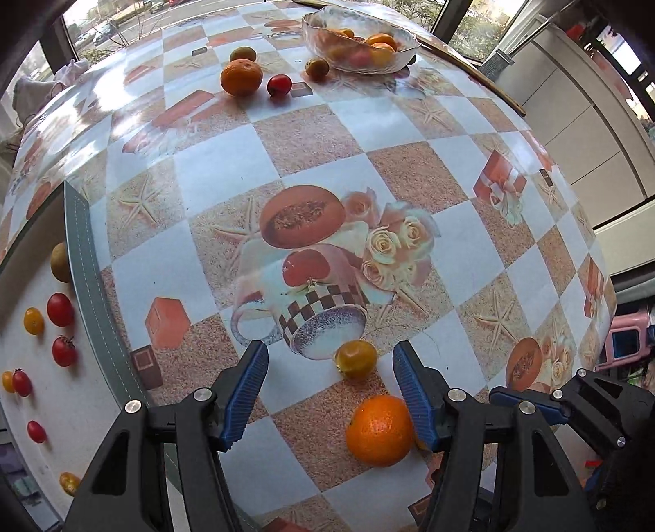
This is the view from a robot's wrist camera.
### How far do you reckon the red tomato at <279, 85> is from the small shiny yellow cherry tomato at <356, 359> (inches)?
The direct distance between the red tomato at <279, 85> and the small shiny yellow cherry tomato at <356, 359> works out to 8.2 inches.

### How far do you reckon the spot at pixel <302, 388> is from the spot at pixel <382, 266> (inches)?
The direct distance between the spot at pixel <302, 388> and the spot at pixel <382, 266> works out to 3.3 inches.

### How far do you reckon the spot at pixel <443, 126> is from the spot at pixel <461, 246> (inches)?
The direct distance between the spot at pixel <443, 126> and the spot at pixel <461, 246> works out to 5.1 inches.

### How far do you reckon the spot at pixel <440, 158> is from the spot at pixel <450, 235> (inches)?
The direct distance between the spot at pixel <440, 158> and the spot at pixel <450, 235> works out to 2.9 inches.

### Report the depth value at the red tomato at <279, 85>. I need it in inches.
The camera depth at the red tomato at <279, 85> is 6.2 inches.

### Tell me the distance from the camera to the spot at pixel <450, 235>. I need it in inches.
The spot at pixel <450, 235> lies at roughly 6.4 inches from the camera.

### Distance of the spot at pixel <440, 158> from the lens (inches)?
The distance from the camera to the spot at pixel <440, 158> is 7.1 inches.

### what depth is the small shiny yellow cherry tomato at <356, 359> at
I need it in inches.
Along the camera's viewing axis, the small shiny yellow cherry tomato at <356, 359> is 4.7 inches out.

